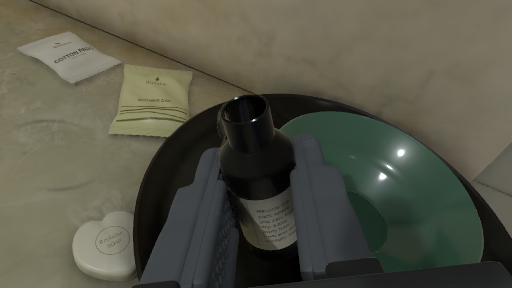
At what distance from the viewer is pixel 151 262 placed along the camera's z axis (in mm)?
91

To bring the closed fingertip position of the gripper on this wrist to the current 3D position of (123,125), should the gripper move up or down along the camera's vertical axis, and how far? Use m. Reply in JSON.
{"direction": "up", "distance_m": 0.028}

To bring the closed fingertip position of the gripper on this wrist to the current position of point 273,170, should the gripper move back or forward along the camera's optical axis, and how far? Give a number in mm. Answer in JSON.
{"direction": "back", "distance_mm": 33}

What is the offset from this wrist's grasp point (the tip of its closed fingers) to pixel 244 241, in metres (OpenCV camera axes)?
(-0.012, 0.060, 0.097)

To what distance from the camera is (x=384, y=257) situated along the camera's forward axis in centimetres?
25.2

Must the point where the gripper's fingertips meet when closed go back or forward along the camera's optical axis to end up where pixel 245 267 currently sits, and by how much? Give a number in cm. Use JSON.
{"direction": "forward", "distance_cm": 8.3}

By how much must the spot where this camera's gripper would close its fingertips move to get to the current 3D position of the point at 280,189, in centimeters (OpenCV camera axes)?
(0.6, 0.6, -2.7)

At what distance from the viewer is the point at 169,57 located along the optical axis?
408 millimetres

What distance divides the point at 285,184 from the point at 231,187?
0.02 metres

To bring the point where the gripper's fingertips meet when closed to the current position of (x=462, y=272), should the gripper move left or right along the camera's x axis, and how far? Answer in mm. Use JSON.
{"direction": "right", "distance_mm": 32}

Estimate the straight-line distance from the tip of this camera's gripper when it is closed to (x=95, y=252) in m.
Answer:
0.14

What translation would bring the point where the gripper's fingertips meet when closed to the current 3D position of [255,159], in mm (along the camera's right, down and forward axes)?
(-4, -6, -34)

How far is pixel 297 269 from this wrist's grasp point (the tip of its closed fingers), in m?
0.12

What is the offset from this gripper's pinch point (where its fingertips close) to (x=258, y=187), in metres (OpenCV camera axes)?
(-0.003, 0.005, -0.031)

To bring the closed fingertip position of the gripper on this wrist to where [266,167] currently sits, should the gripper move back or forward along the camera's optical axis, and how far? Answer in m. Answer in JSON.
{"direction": "back", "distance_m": 0.034}

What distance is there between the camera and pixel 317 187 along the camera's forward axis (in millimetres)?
107

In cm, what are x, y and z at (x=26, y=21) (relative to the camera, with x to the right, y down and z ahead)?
(-26.5, -14.2, 39.8)

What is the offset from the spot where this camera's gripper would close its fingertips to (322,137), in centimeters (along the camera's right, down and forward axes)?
(5.5, -1.7, 14.7)

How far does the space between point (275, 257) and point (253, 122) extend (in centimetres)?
7.2
